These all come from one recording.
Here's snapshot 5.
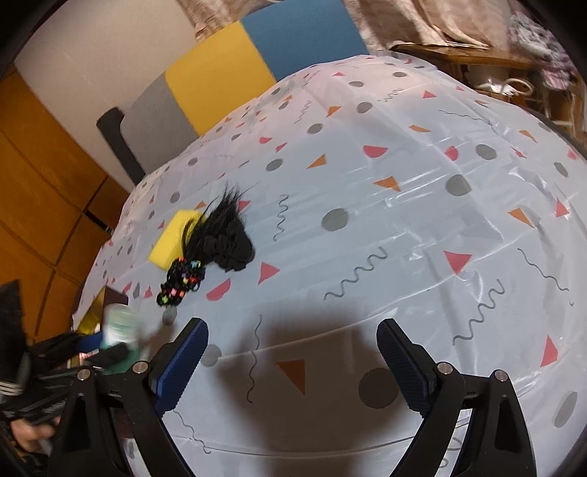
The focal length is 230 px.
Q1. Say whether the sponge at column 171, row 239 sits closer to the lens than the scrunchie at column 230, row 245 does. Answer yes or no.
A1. no

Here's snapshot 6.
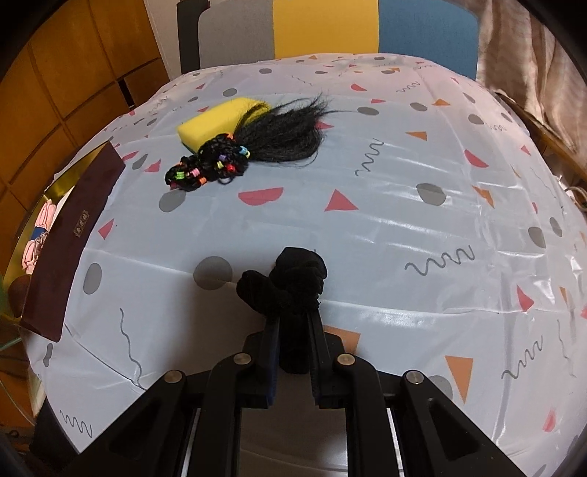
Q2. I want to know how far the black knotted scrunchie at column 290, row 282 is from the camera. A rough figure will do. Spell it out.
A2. one hundred sixteen millimetres

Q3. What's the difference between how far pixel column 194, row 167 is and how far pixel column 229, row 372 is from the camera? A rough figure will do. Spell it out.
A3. one hundred ten millimetres

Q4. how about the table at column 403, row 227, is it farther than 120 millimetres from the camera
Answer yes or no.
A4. yes

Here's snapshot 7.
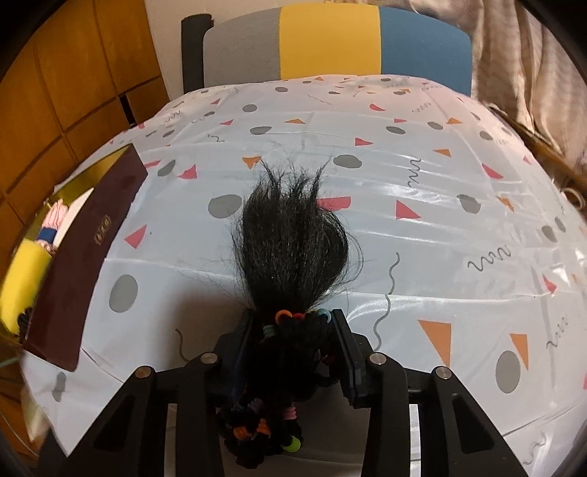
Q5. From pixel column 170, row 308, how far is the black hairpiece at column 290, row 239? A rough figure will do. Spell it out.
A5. ninety-two millimetres

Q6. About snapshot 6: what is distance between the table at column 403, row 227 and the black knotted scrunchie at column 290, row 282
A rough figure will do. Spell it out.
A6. one hundred two millimetres

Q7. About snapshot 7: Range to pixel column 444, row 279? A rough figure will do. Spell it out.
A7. one hundred thirty-four millimetres

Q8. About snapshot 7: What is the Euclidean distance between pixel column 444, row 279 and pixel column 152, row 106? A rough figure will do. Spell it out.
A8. one thousand five hundred sixty-five millimetres

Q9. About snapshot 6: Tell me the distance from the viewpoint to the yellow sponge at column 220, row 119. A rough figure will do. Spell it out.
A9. two hundred ten millimetres

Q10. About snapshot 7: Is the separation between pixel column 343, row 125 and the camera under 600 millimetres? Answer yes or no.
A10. yes

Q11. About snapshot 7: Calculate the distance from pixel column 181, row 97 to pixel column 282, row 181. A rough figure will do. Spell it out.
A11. eight hundred twenty-four millimetres

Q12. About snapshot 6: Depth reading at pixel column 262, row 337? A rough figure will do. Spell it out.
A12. ninety millimetres

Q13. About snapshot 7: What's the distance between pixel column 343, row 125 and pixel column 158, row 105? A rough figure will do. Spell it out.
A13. one thousand three hundred eighty-three millimetres

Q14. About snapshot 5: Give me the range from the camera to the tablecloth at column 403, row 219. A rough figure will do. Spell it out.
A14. one hundred ninety-seven millimetres

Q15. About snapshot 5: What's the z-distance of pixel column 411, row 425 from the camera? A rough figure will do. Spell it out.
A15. one hundred eight millimetres

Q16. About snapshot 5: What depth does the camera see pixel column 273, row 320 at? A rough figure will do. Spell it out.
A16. two hundred five millimetres

